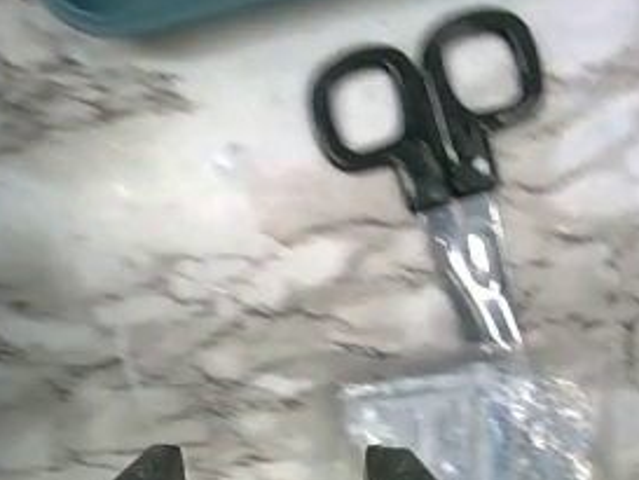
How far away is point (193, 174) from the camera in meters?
0.27

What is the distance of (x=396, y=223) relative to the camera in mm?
258

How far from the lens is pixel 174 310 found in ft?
0.87

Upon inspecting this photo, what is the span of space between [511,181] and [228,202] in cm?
7.9

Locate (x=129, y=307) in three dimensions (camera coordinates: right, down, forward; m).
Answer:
(-0.055, 0.020, 0.267)

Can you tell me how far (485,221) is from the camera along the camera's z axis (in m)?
0.25

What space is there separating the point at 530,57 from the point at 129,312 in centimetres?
13.1

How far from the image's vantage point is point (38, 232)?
27.0 cm

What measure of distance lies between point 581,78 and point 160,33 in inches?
4.59

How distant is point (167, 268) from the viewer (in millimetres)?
266

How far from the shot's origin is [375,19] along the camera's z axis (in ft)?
0.85

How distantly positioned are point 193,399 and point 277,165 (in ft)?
0.23

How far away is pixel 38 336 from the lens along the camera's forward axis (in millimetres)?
270

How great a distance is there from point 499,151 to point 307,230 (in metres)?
0.06

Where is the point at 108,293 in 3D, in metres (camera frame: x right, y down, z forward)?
(-0.061, 0.016, 0.268)

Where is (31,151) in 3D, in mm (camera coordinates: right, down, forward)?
(-83, -25, 271)

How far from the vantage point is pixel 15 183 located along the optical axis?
27.1 cm

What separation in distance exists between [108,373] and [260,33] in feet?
0.35
